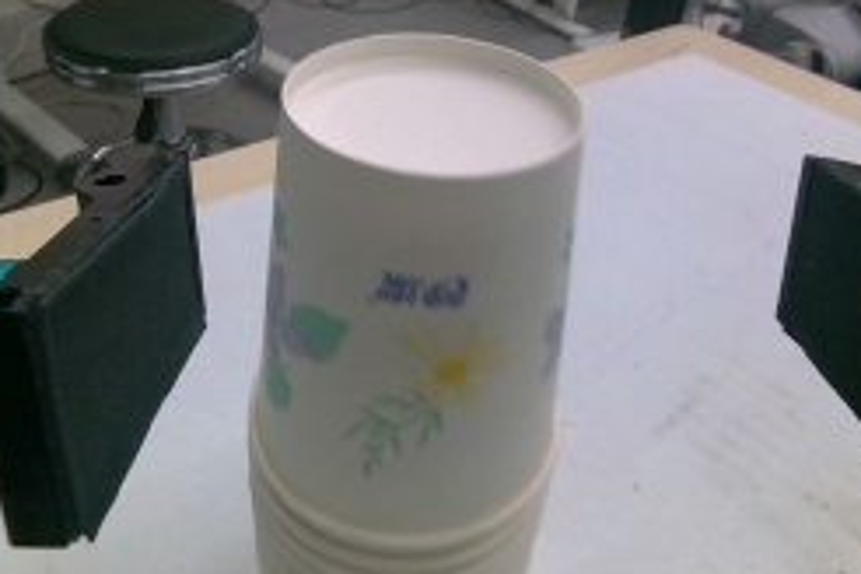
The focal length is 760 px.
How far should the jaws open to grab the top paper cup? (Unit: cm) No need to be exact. 5 centimetres.
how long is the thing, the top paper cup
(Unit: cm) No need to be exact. 10 centimetres.
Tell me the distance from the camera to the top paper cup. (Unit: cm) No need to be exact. 12 centimetres.
